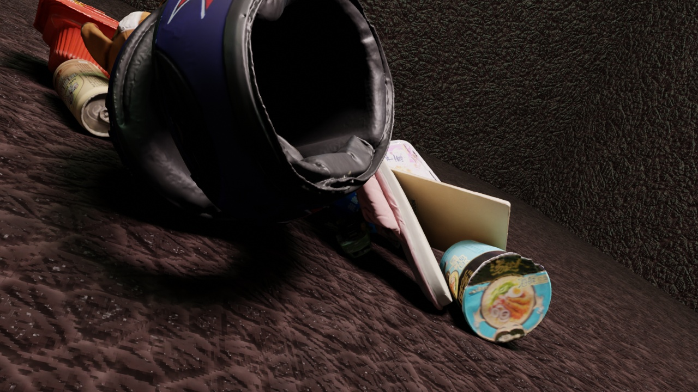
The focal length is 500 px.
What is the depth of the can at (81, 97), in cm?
59.5
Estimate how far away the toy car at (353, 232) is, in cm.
64.1
